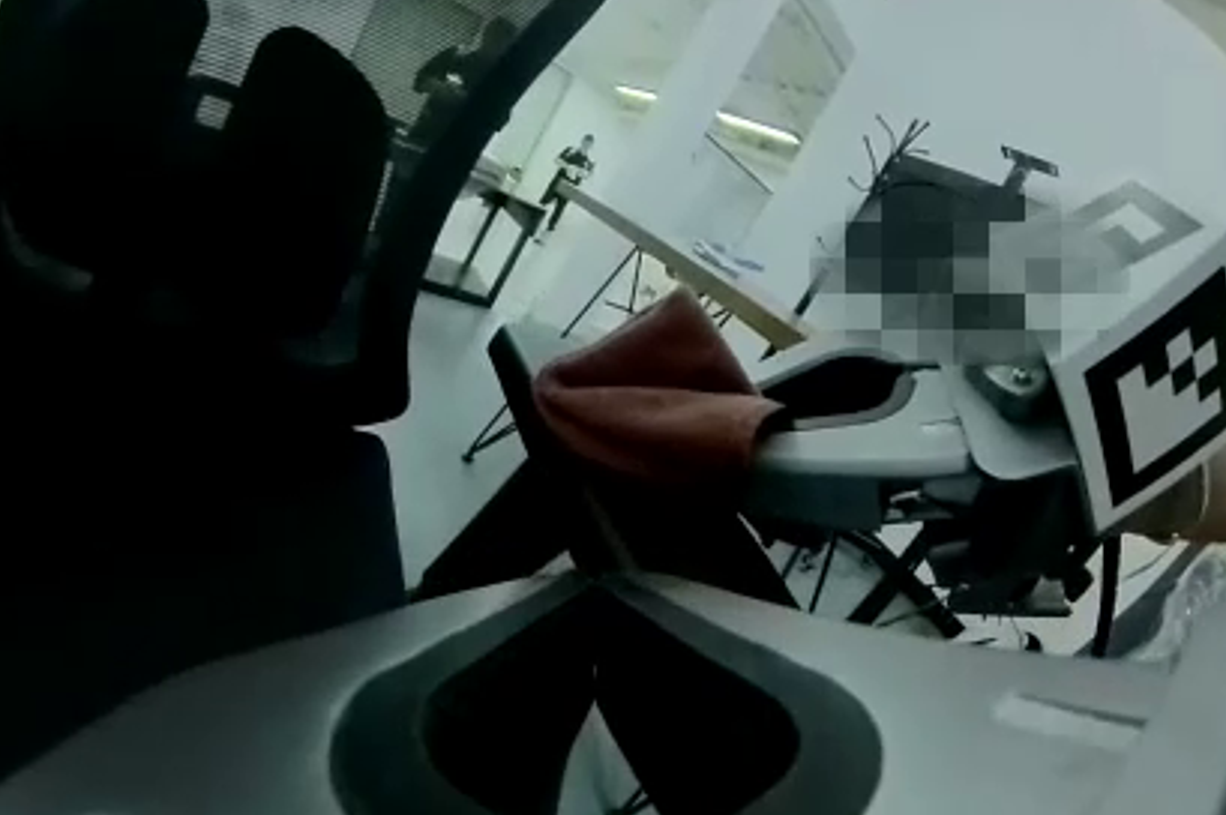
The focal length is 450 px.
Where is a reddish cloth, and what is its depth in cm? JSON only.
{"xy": [657, 403], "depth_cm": 14.9}
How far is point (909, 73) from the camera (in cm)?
200.2
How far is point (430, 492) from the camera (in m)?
0.994
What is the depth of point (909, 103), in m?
1.992
